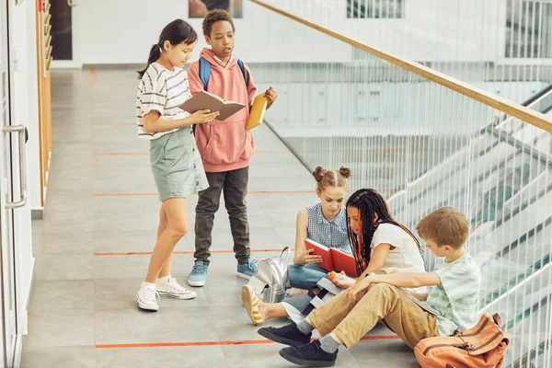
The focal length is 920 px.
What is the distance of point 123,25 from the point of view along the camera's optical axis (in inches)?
641

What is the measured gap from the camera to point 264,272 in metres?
5.02

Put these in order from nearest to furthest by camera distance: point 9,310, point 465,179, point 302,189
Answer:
point 9,310, point 465,179, point 302,189

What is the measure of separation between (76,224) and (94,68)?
970 centimetres

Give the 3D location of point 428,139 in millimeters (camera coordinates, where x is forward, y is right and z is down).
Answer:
(5324, 877, -257)

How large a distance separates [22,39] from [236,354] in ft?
8.45

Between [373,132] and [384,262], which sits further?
[373,132]

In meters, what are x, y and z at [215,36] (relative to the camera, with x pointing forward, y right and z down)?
(5.20, -0.34, -0.83)

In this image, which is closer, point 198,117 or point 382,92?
point 198,117

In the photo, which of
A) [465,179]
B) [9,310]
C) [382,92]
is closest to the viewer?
[9,310]

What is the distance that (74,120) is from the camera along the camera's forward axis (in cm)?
1089

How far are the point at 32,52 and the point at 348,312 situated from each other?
360cm

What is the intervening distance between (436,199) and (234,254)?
1.53 meters

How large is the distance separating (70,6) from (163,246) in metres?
12.0

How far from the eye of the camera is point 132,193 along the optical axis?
7.73m

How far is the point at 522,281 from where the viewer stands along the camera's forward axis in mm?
4004

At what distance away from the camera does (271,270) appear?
5012 mm

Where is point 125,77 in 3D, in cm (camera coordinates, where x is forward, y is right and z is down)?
(1489, -242, -171)

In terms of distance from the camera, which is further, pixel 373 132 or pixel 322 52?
pixel 322 52

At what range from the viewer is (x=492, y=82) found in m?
8.42

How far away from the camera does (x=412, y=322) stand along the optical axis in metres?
4.21

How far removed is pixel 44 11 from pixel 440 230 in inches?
221

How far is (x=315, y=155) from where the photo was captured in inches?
328
